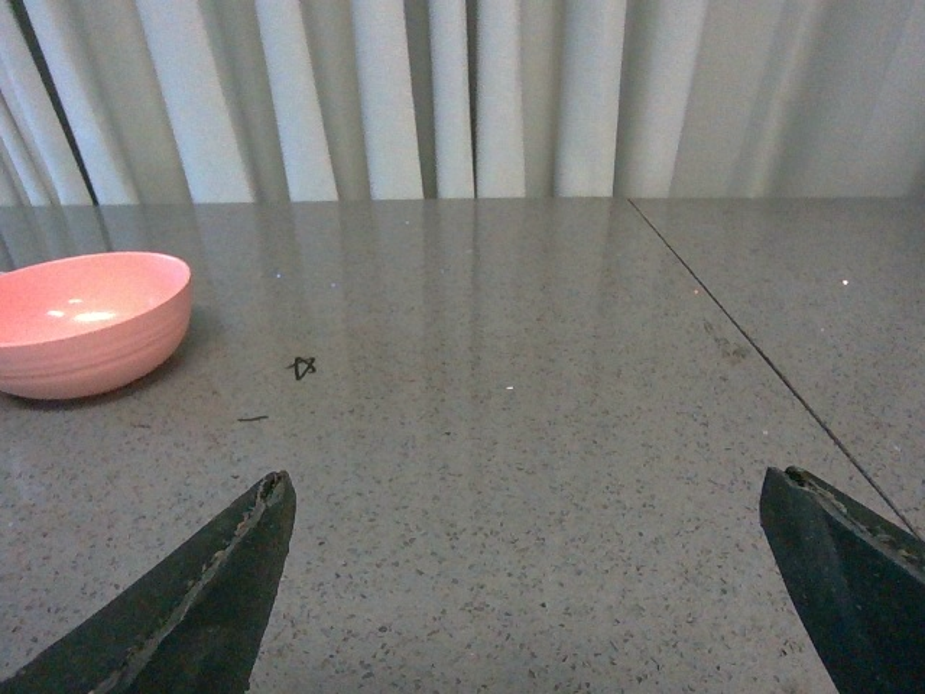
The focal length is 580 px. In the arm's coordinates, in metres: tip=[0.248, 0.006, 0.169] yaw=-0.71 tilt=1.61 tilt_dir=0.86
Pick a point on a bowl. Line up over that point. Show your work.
Bowl: pixel (68, 347)
Spot straight below the gripper: below the picture
Gap right in the picture ≈ -0.211 m
Gap up in the picture ≈ 0.180 m
Picture right, in the arm's axes = (cos(yaw), sin(yaw)) = (cos(-0.71), sin(-0.71)) = (0.758, -0.652)
Picture up, in the arm's axes = (-sin(yaw), cos(yaw)) = (0.652, 0.758)
Move = gap right × picture right + gap up × picture up = -0.211 × (0.758, -0.652) + 0.180 × (0.652, 0.758) = (-0.043, 0.274) m
Goal = tip + move = (0.248, 0.006) + (-0.043, 0.274) = (0.205, 0.280) m
Distance to move = √((-0.043)² + 0.274²) = 0.277 m
Lined up to begin with (within 0.02 m)? 0.277 ≥ 0.02, so no
